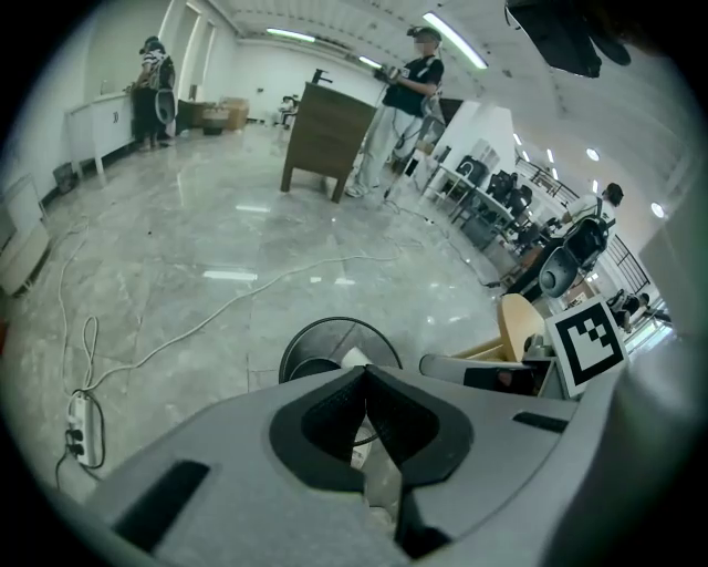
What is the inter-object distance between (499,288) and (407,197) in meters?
1.84

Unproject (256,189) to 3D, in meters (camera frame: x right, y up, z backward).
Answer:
(-0.729, 0.652, -0.961)

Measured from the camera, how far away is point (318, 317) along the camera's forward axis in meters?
0.60

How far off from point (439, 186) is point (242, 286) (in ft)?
13.16

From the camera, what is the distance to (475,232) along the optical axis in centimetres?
255.5

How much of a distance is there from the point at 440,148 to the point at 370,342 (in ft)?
15.70

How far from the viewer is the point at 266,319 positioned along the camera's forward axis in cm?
51.2

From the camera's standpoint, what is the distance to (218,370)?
14.03 inches

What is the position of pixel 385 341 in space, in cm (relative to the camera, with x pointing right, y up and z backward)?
(5.1, -12.2, -34.4)

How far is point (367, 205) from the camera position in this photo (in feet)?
4.89

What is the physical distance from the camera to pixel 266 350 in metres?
0.45

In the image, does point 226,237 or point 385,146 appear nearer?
point 226,237

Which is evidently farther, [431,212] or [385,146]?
[431,212]

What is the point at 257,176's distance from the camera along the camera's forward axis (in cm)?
108.5

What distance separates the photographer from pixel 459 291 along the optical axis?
118.4 cm

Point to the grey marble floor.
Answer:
[166, 256]

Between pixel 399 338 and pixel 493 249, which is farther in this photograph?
pixel 493 249

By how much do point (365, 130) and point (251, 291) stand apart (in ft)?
3.73
